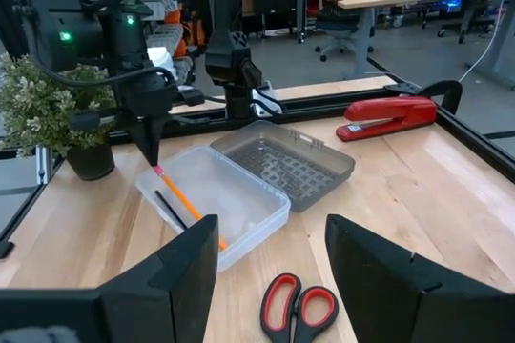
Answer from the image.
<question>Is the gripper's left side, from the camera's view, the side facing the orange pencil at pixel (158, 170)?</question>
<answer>yes</answer>
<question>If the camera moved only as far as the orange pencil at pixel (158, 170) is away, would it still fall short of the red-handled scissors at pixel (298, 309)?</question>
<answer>no</answer>
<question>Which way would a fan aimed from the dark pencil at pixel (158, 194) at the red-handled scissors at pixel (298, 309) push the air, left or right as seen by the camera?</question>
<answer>right</answer>
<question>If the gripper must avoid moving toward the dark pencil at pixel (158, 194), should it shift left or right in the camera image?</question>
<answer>right</answer>
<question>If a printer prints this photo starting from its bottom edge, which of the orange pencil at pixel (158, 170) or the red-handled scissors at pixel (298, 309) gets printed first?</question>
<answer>the red-handled scissors</answer>
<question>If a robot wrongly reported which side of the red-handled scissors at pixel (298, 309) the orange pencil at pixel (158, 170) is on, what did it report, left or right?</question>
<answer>right</answer>
